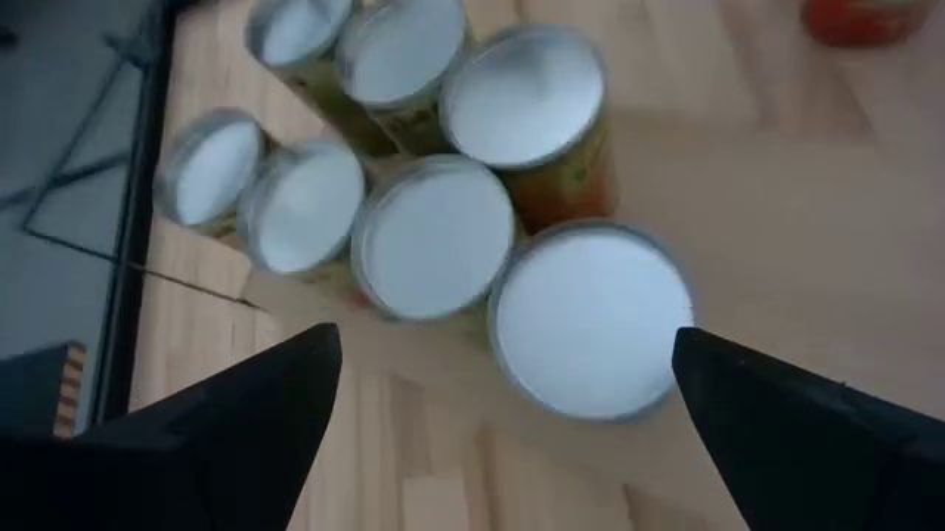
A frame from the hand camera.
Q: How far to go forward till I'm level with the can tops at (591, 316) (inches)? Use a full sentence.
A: Along the tool axis, the can tops at (591, 316) sits beyond the tool tip by 1.9 in.
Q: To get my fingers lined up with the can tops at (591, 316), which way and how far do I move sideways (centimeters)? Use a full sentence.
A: The lateral move that lines the hand up with the can tops at (591, 316) is 2.8 cm right.
